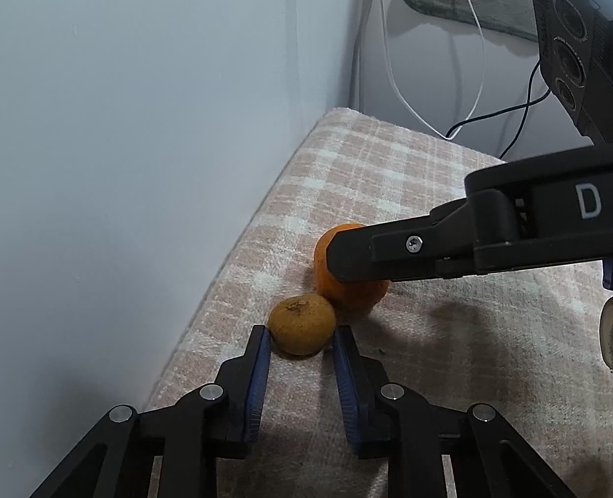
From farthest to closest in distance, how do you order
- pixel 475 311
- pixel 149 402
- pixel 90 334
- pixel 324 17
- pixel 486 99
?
1. pixel 486 99
2. pixel 324 17
3. pixel 475 311
4. pixel 149 402
5. pixel 90 334

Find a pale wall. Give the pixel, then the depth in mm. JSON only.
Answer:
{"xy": [110, 126], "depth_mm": 59}

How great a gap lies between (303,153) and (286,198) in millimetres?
52

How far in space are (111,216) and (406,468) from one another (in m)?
0.094

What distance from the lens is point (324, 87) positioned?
254mm

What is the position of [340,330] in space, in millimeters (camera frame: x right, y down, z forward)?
(13, 32, 114)

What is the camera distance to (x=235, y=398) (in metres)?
0.077

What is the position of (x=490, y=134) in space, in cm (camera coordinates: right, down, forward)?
(27.4, -17.3, 37.0)

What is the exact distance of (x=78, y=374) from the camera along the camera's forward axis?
62 mm

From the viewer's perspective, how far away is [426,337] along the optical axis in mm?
129

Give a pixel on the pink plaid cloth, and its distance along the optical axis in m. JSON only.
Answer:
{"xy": [407, 166], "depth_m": 0.219}

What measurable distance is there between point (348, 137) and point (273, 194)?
0.095 metres

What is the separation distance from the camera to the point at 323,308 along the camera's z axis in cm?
11.9

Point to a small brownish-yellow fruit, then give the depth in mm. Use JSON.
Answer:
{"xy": [303, 328], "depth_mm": 114}

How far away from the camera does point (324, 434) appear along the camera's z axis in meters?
0.098

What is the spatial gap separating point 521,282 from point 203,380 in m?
0.181

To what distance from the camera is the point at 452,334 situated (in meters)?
0.130

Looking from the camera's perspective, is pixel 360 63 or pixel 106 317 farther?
pixel 360 63

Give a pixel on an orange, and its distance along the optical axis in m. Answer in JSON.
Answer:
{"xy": [350, 296], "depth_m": 0.116}

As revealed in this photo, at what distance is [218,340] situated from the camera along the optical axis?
0.122 meters
